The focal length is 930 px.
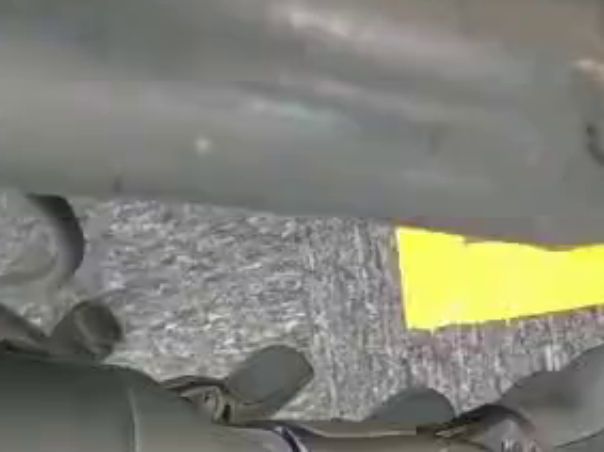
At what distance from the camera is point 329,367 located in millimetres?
797

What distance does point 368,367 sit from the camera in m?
0.77

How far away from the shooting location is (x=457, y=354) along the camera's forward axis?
719 mm

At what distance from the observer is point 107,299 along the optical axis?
977mm

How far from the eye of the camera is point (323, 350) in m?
0.80

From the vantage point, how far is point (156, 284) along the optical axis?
935mm

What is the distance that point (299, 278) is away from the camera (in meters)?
0.83

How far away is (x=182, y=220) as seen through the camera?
3.024 feet

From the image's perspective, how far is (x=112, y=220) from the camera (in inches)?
38.76
